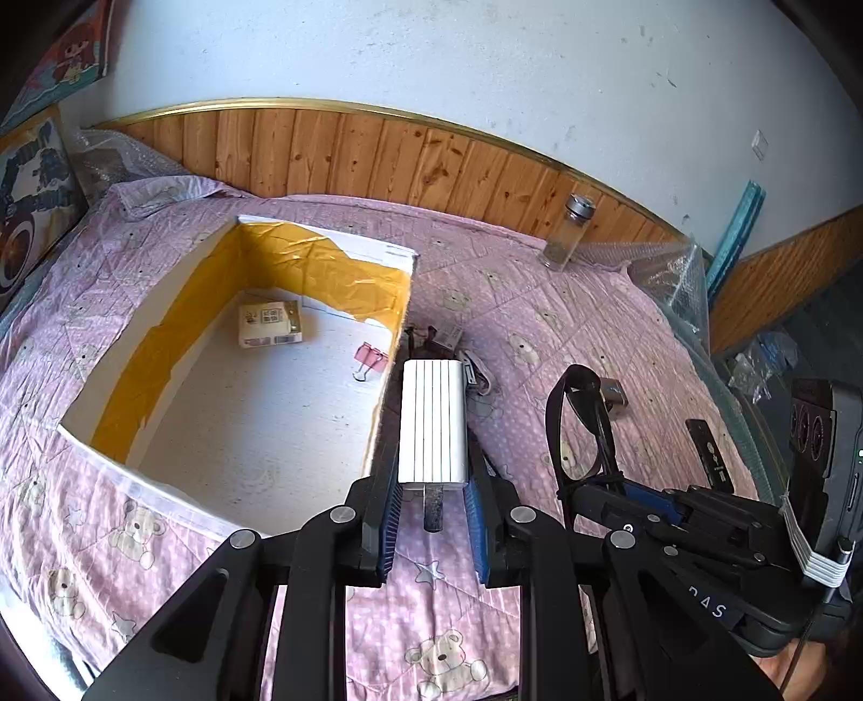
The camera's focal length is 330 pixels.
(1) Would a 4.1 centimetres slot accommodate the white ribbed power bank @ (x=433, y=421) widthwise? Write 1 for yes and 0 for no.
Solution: 1
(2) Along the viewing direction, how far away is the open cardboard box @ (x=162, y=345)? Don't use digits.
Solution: twenty-four centimetres
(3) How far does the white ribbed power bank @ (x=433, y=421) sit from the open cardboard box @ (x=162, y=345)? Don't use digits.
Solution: thirty centimetres
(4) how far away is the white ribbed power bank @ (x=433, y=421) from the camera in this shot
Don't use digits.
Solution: ten centimetres
